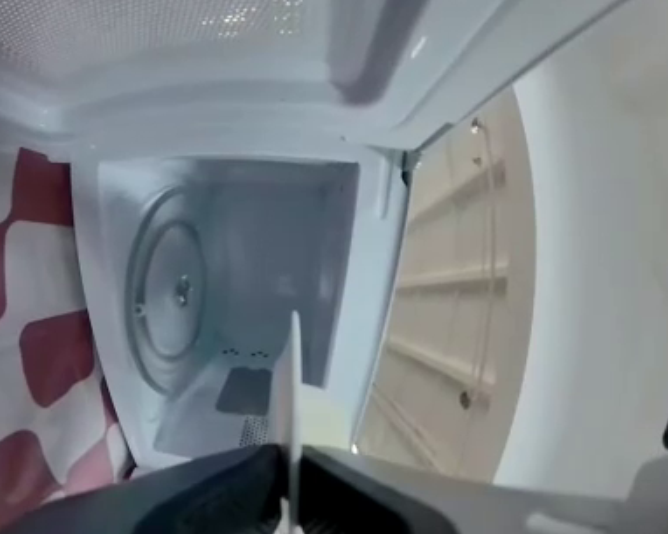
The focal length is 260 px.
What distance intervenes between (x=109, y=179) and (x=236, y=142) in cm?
11.0

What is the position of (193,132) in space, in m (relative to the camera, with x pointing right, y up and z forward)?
(-0.072, 0.076, 0.125)

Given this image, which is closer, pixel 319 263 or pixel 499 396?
pixel 319 263

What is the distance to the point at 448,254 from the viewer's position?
426.6 centimetres

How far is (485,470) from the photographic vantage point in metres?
1.25

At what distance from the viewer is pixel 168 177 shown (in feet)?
0.76

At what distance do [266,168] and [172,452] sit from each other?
0.37 meters

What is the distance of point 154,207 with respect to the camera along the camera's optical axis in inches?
8.32

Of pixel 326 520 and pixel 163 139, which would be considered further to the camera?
pixel 163 139

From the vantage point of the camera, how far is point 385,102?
97mm

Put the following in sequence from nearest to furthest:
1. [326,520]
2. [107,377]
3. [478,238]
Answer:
[326,520] < [107,377] < [478,238]

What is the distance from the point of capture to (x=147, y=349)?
0.671 ft

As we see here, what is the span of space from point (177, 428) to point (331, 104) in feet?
1.09

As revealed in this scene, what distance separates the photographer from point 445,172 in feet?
14.01

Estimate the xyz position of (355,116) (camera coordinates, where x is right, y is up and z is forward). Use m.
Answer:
(0.011, 0.066, 0.114)

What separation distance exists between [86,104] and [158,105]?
0.03 m

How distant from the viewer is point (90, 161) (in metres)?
0.13

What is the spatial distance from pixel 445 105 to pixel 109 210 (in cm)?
21.6

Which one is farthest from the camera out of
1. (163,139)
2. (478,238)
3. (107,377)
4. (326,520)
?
(478,238)

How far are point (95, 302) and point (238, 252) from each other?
0.27 m

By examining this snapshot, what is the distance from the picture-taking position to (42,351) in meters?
0.11

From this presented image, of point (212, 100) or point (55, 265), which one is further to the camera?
point (55, 265)

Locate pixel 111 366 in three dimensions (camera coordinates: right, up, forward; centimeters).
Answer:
(-19.4, -8.3, 16.8)
